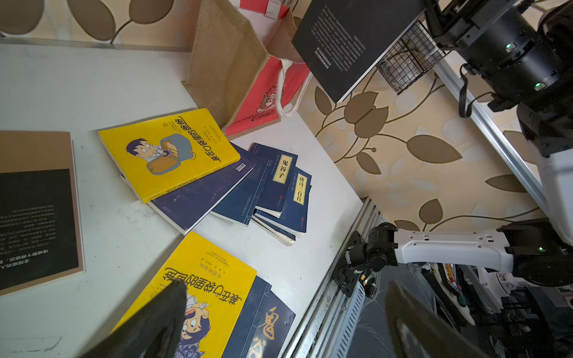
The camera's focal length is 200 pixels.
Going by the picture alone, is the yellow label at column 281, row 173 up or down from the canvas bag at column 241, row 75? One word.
down

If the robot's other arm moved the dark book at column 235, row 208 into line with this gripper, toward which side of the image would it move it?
right

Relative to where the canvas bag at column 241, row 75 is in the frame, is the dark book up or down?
down

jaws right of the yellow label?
Yes

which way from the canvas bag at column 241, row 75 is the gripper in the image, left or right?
right

